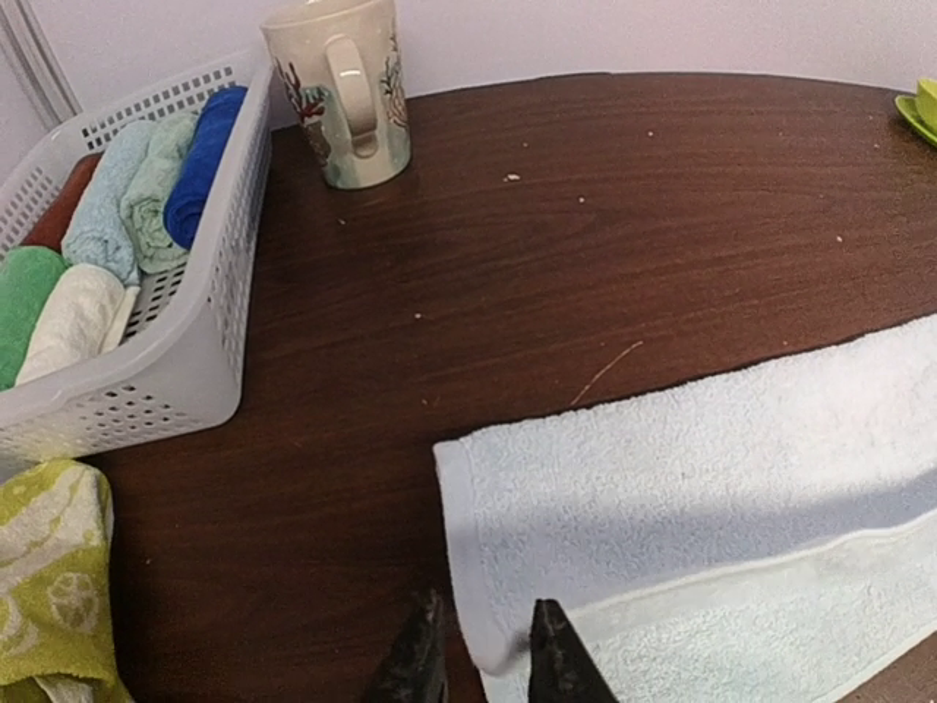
- Drag the towel at (220, 116) horizontally toward the nearest side edge of the frame. Which of its sides is at the front, left or right?
1: left 2: right
- 1
- Tapping the towel at (220, 116) on its right edge sends it which way, toward the centre or away from the centre of the image?
1: toward the centre 2: away from the centre
- 2
